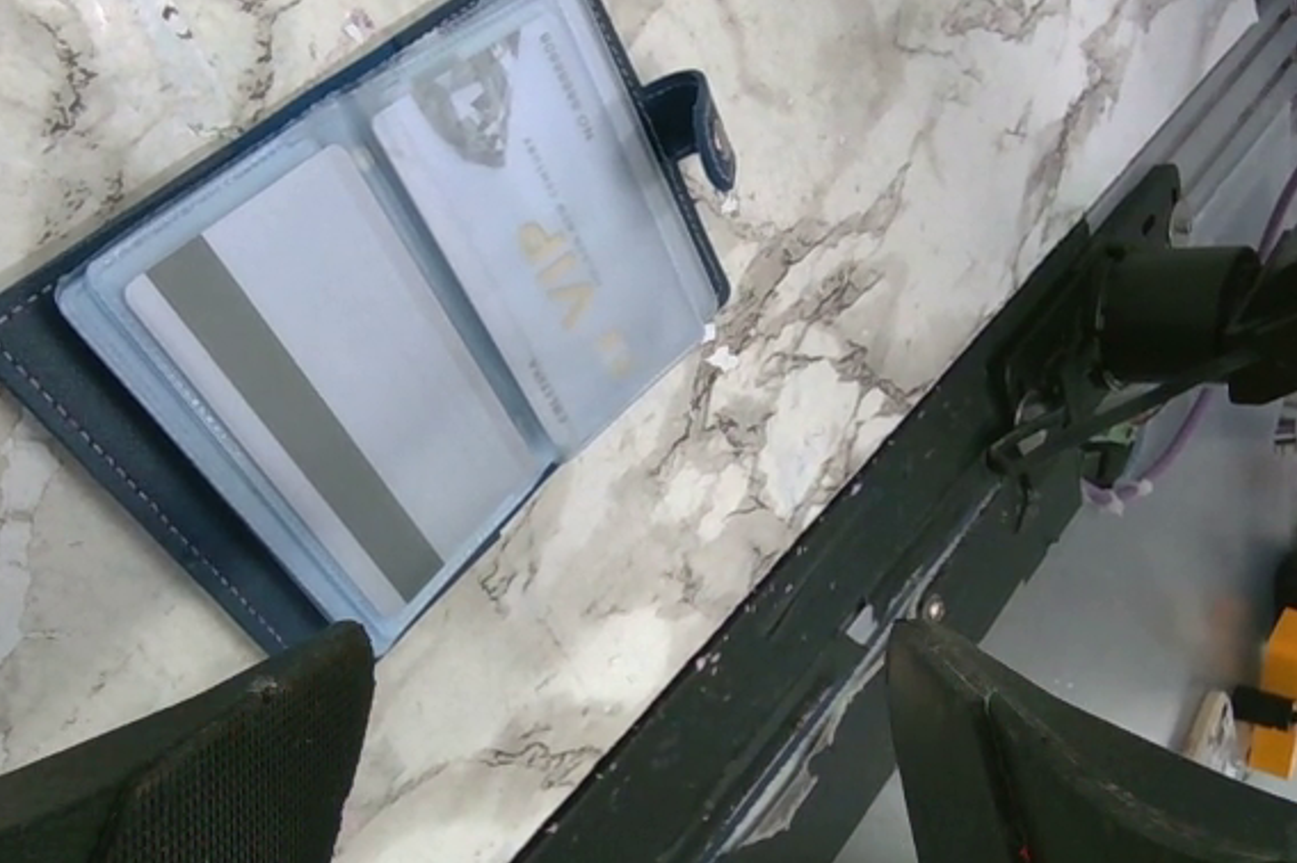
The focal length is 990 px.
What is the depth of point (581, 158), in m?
0.233
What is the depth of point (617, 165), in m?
0.241
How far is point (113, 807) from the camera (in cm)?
8.0
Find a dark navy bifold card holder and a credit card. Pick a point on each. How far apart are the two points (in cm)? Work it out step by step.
Dark navy bifold card holder: pixel (462, 154), depth ~ 21.4 cm
Credit card: pixel (528, 174), depth ~ 22.5 cm
Gap in the image plane ~ 1.3 cm
Depth gap = 22.5 - 21.4 = 1.1 cm
Total distance = sqrt(gap in the image plane**2 + depth gap**2) = sqrt(1.3**2 + 1.1**2) = 1.7 cm
